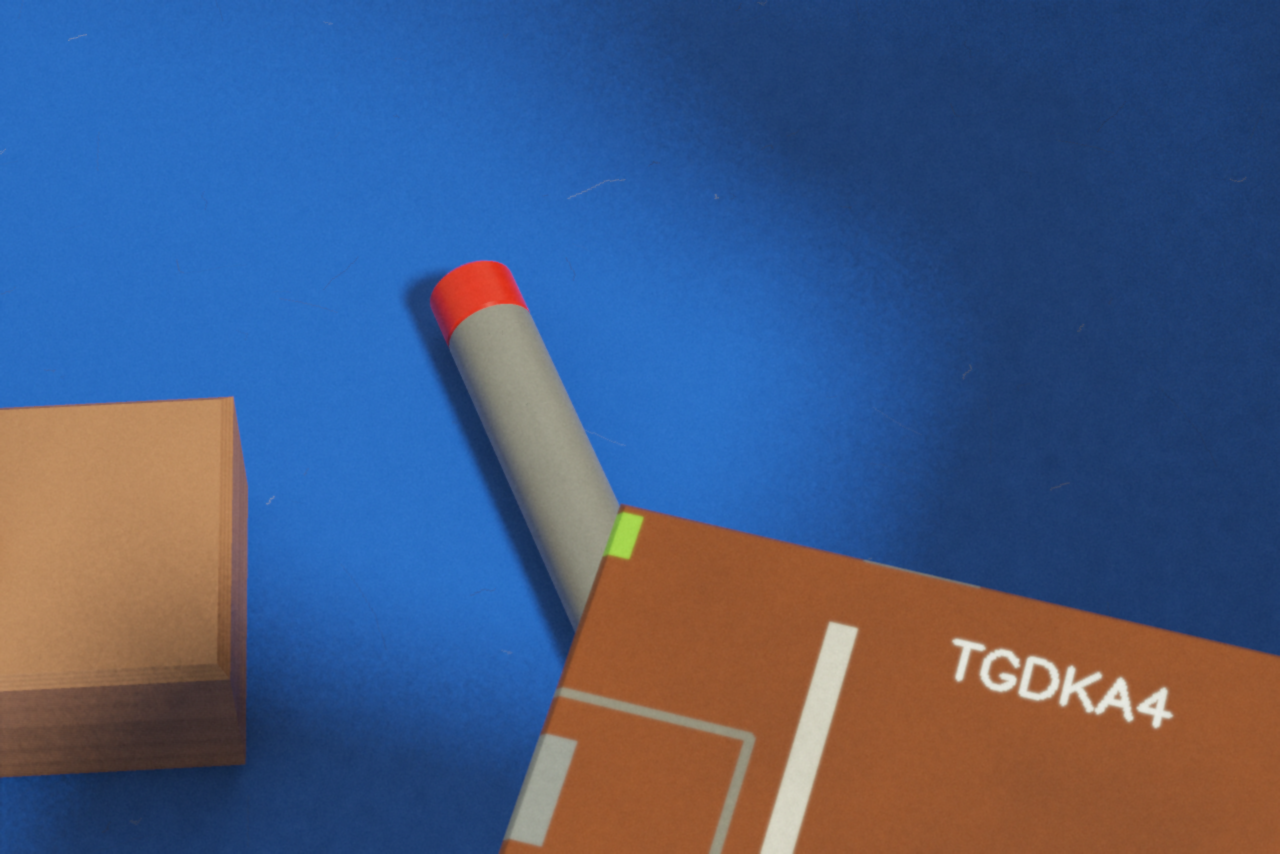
Give me the range from the camera to the point at [25, 239]. Answer in cm. Reply in plain English. Answer: Seen from the camera, the point at [25, 239] lies at a depth of 65.7 centimeters.
How far is the point at [529, 324] from me, looking through this camera? Answer in cm. Reply in plain English. Answer: The distance from the camera to the point at [529, 324] is 62.7 centimeters.
Estimate the real-world distance between the point at [285, 640] and the point at [134, 767]. Answer in cm. Reply in plain English. Answer: The Euclidean distance from the point at [285, 640] to the point at [134, 767] measures 3.6 centimeters.
What's the z-distance of the point at [134, 767] from the camera? Answer in cm. Reply in plain English. Answer: The point at [134, 767] lies at roughly 58.5 centimeters from the camera.
